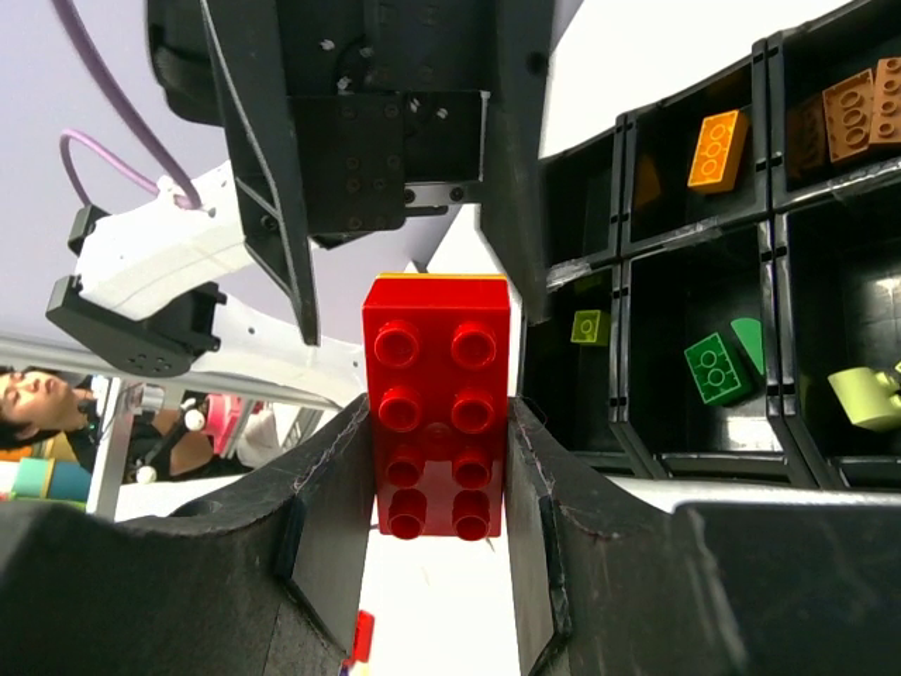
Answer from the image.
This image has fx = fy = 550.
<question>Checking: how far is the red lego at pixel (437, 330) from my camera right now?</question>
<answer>Maybe 0.123 m.</answer>
